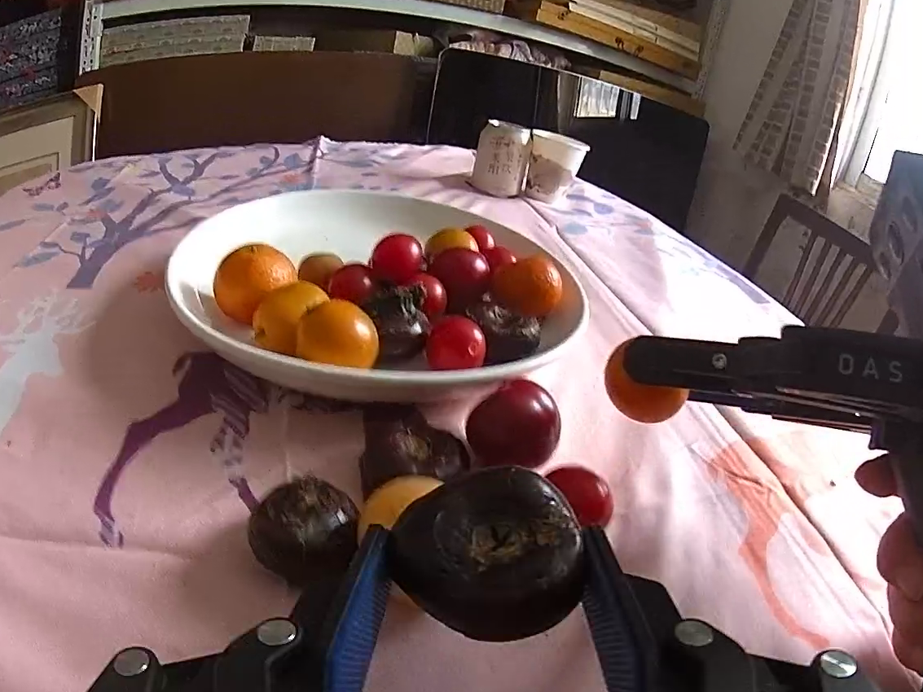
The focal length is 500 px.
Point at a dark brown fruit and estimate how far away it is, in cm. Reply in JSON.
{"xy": [491, 551], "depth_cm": 10.7}
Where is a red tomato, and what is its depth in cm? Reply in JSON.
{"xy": [585, 494], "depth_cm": 18.6}
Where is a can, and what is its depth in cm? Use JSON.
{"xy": [503, 160], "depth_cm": 54.5}
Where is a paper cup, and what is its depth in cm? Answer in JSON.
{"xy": [556, 164], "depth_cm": 55.7}
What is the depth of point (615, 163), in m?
1.355
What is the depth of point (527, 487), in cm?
12.0
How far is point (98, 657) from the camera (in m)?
0.111
